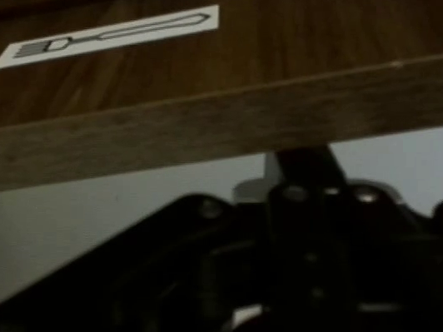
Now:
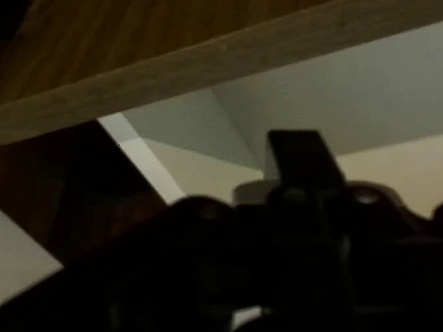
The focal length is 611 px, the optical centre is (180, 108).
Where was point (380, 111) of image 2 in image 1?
hidden
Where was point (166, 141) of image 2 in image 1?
out of view
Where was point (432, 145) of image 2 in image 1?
hidden
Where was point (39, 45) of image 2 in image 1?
out of view
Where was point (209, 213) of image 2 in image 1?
on the gripper
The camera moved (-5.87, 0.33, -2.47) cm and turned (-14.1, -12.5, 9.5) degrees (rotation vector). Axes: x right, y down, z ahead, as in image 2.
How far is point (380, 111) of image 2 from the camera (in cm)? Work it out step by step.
Match in image 1: hidden, so can't triangulate
Depth ~ 36.4 cm
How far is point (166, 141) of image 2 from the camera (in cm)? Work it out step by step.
Match in image 1: out of view, so can't triangulate
Depth ~ 29.1 cm
